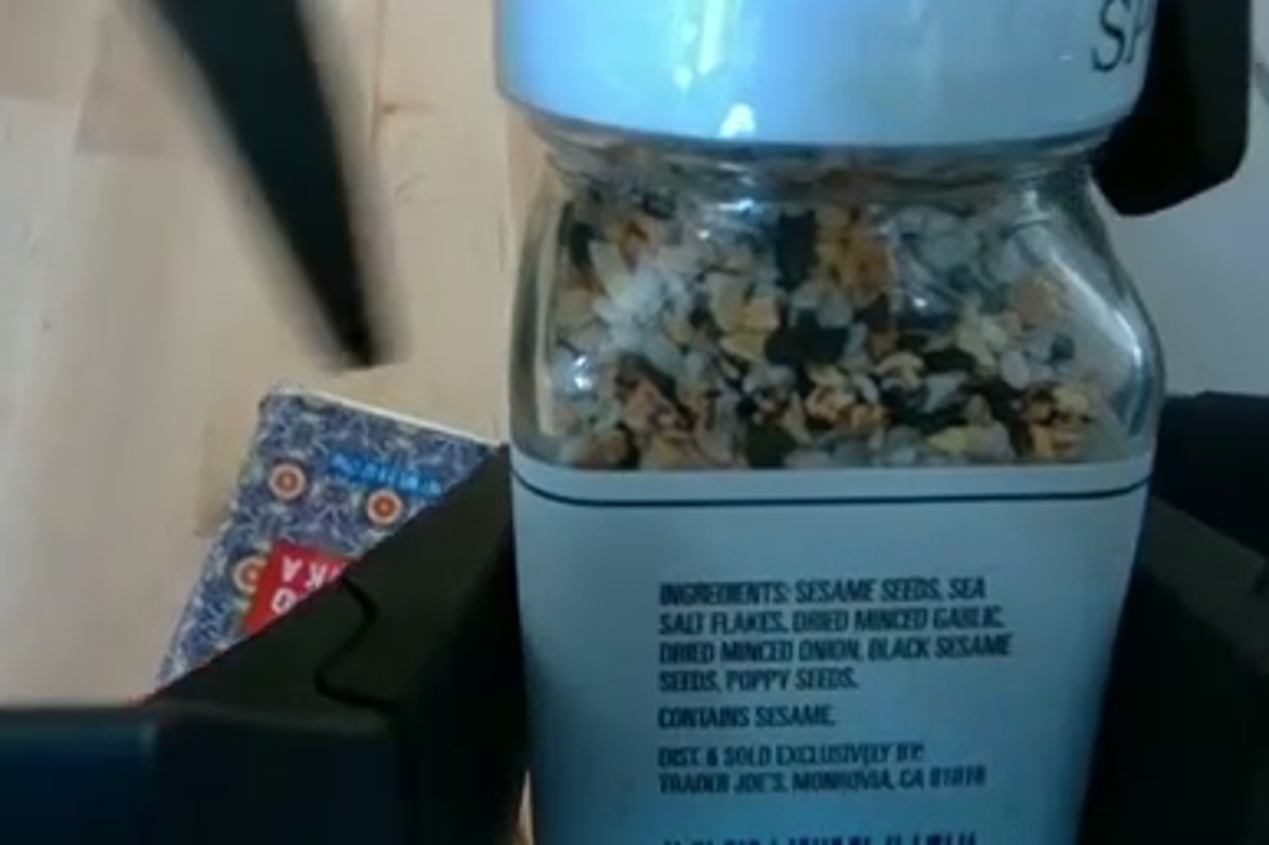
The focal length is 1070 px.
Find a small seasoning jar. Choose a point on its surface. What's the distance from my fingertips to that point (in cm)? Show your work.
Where the fingertips would meet: pixel (765, 482), depth ≈ 11.0 cm
Small seasoning jar: pixel (823, 70), depth ≈ 5.6 cm
Forward = object depth − fingertip depth = 5.6 − 11.0 = -5.4 cm
Right of the fingertips ≈ -0.2 cm
Down from the fingertips ≈ -3.1 cm
Straight-line distance = √(forward² + right² + down²) = √((-5.4)² + (-0.2)² + (-3.1)²) = 6.2 cm
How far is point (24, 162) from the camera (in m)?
0.313
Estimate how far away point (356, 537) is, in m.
0.238
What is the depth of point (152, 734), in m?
0.041
